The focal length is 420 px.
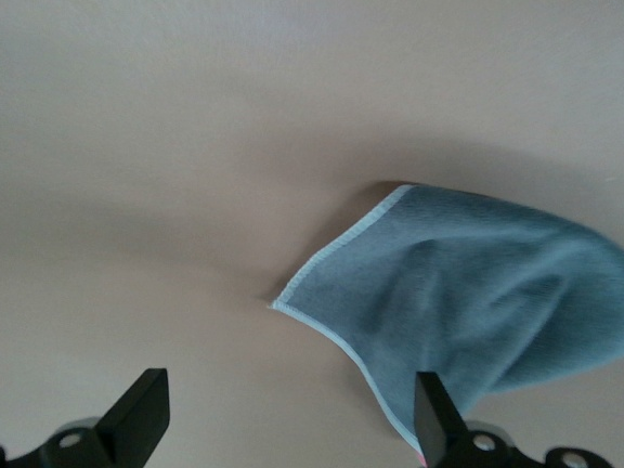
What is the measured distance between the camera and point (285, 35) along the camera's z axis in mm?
223

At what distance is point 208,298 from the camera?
0.284 meters

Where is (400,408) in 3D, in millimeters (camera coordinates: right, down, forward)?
(62, 124, 296)

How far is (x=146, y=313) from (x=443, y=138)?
0.737 ft

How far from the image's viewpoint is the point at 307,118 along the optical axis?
0.239 m

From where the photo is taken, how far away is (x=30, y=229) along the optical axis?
267 mm

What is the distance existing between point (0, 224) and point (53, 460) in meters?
0.223

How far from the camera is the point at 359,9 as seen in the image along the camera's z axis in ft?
0.713

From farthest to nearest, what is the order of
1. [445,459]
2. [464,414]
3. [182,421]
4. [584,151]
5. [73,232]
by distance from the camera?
1. [182,421]
2. [464,414]
3. [73,232]
4. [584,151]
5. [445,459]

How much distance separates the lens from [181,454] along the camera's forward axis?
337 mm

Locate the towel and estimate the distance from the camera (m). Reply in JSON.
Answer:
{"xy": [493, 296], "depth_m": 0.269}

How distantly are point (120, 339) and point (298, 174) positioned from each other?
173 mm

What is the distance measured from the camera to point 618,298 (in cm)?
26.6

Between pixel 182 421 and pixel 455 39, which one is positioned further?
pixel 182 421

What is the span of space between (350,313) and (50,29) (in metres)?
0.240

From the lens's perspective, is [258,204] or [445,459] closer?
[445,459]

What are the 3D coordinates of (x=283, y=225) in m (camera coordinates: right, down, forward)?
(-0.018, -0.005, 0.265)

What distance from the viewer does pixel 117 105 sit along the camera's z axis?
0.781ft
